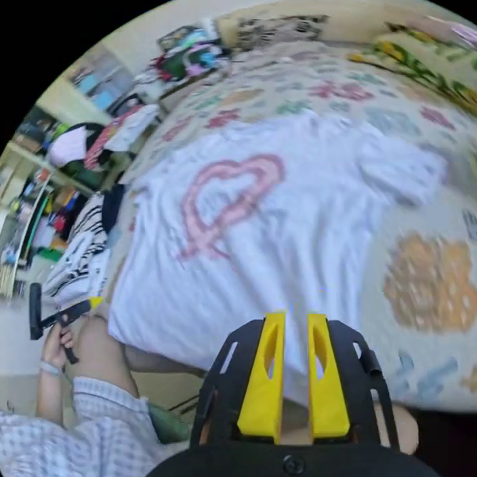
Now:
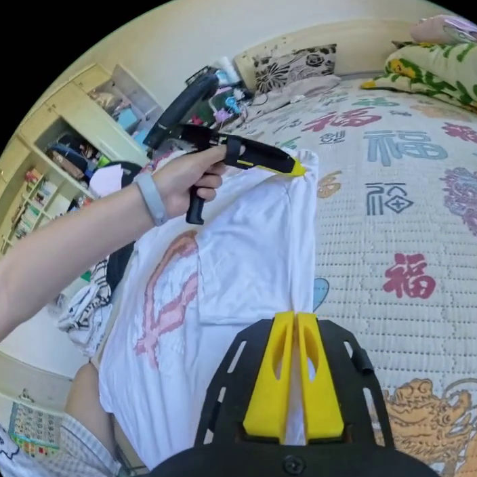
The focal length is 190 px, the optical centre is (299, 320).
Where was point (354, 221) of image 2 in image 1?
[369, 164]
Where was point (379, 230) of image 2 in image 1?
[383, 170]
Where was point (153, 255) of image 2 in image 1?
[173, 185]
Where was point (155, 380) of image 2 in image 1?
[224, 268]
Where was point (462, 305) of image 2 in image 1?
[426, 206]
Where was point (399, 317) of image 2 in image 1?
[399, 208]
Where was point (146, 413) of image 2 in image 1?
[212, 303]
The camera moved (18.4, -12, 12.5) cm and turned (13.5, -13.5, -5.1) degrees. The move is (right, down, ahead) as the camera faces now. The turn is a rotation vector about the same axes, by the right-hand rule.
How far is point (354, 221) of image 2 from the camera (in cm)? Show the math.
Same point in image 1: (369, 164)
Lens distortion: too large to triangulate
Estimated depth ≈ 20.6 cm
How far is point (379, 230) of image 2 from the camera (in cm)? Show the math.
Same point in image 1: (383, 170)
Lens distortion: too large to triangulate
Estimated depth ≈ 19.0 cm
